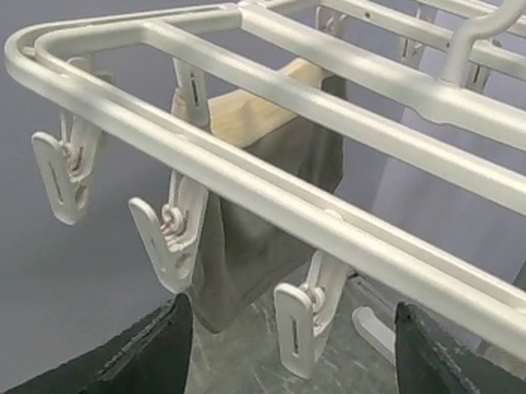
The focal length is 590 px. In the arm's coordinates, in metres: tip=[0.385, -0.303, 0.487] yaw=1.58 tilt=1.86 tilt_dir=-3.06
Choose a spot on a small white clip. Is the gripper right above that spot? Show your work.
Small white clip: at (66, 158)
Going straight down, the gripper lands at: (290, 320)
Error right in the image ~ -0.103 m
Error up in the image ~ 0.127 m
Image right, in the arm's axes = (cos(yaw), sin(yaw)) = (cos(1.58), sin(1.58)) = (-0.009, 1.000)
Image up, in the arm's axes = (-sin(yaw), cos(yaw)) = (-1.000, -0.009)
Move = error right * image right + error up * image up = -0.103 * (-0.009, 1.000) + 0.127 * (-1.000, -0.009) = (-0.126, -0.104) m
New position = tip + move = (0.385, -0.303) + (-0.126, -0.104) = (0.259, -0.407) m
Distance to move = sqrt((-0.126)**2 + (-0.104)**2) = 0.163 m
Lined up (within 0.02 m)? 0.163 >= 0.02, so no
